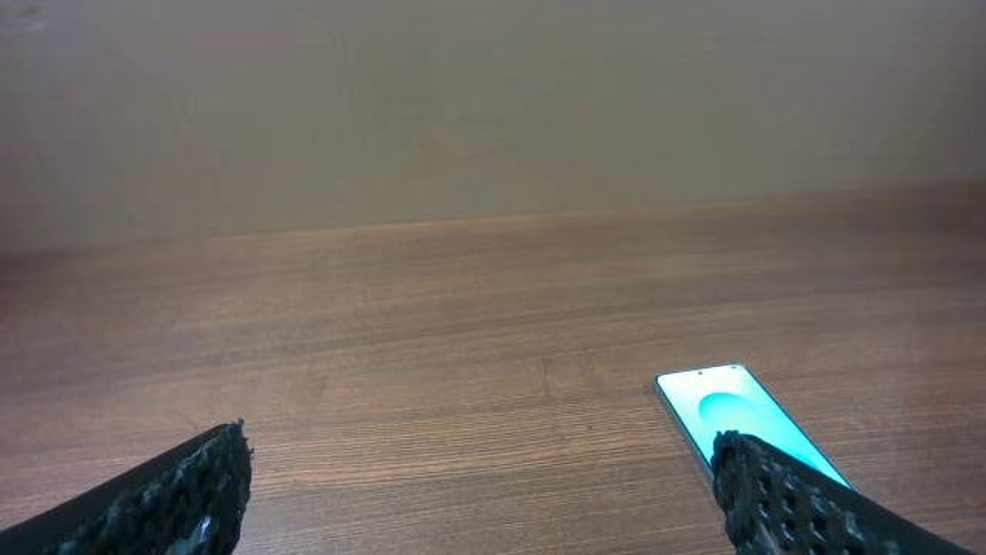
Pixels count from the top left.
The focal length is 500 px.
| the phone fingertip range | 28.1 cm |
